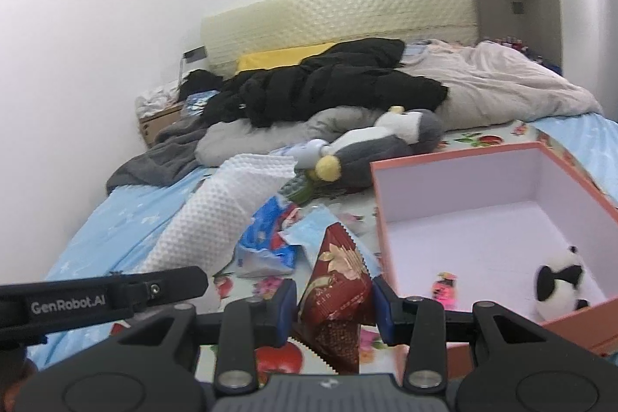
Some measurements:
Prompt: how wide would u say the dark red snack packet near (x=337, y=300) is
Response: Around 30 millimetres, I'd say.

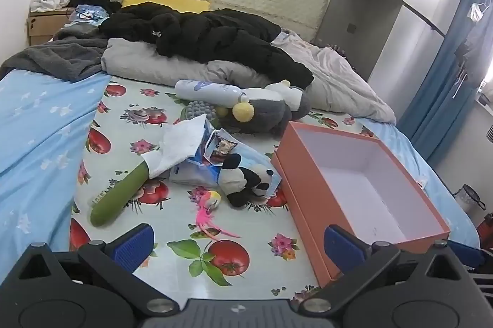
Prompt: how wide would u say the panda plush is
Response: Around 103 millimetres, I'd say.

